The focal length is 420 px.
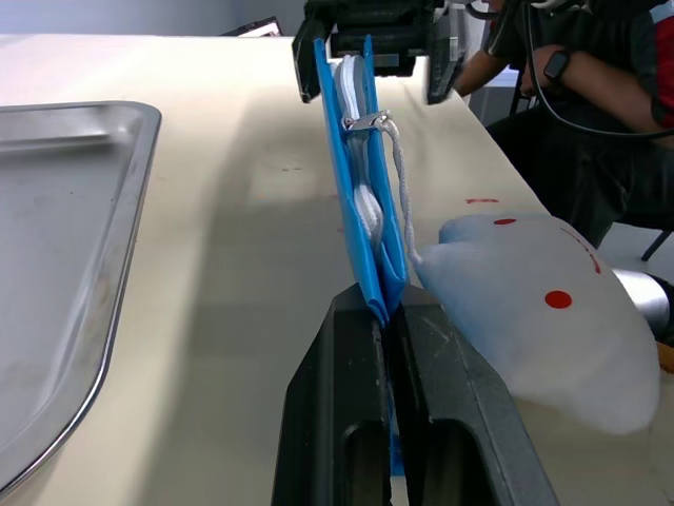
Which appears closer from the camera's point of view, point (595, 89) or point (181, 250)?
point (181, 250)

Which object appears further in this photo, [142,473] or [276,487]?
[142,473]

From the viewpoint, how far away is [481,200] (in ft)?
0.86

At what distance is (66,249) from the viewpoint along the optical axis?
0.22 metres

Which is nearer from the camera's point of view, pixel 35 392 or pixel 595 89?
pixel 35 392

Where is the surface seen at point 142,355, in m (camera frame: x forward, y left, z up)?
(0.168, 0.080, -0.042)

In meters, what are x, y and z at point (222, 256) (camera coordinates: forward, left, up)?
(0.217, 0.061, -0.002)

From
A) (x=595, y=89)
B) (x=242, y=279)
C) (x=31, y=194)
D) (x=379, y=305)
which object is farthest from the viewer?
(x=595, y=89)

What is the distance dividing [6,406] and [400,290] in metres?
0.15

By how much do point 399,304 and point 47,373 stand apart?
0.15m

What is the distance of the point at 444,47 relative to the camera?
213mm

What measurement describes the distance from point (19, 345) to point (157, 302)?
5.4 centimetres

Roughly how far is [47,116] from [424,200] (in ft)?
0.89

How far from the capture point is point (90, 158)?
296mm

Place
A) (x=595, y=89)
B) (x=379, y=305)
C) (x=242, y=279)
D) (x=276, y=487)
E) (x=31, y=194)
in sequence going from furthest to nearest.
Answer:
(x=595, y=89) → (x=31, y=194) → (x=242, y=279) → (x=379, y=305) → (x=276, y=487)

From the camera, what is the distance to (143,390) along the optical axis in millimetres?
156

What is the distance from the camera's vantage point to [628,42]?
80.2 cm

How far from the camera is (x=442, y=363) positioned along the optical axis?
6.6 centimetres

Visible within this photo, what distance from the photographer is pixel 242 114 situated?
371 millimetres

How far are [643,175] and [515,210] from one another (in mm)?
780

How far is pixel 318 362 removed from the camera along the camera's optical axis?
6.8 cm

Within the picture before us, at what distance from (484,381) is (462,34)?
20.5cm

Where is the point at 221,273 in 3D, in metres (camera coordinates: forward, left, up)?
(0.207, 0.058, -0.011)
